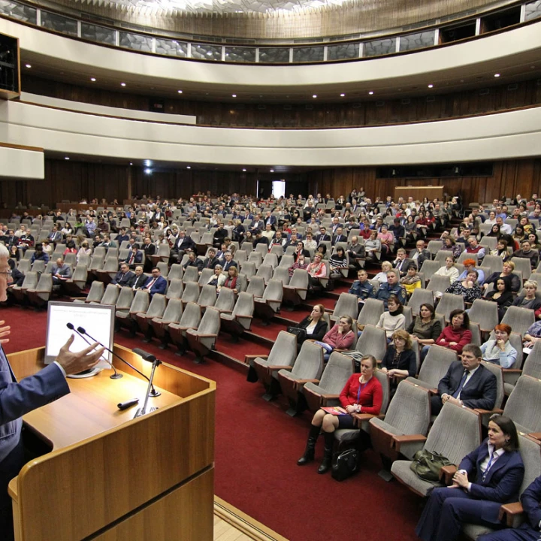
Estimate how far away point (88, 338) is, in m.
2.184
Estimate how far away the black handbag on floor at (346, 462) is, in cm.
317.6
